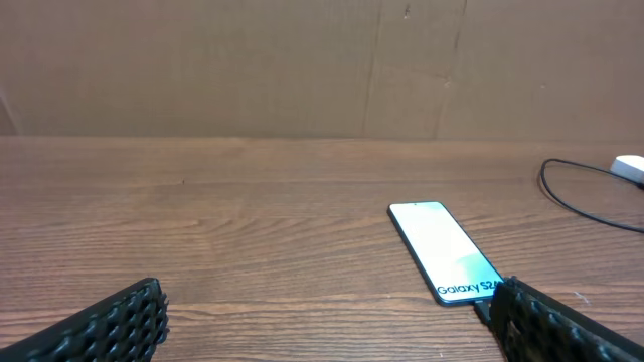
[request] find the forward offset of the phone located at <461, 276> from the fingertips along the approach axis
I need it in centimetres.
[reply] roughly 18 centimeters
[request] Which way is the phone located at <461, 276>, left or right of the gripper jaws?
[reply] right
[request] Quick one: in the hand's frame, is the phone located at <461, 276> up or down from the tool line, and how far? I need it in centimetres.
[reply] down by 15 centimeters
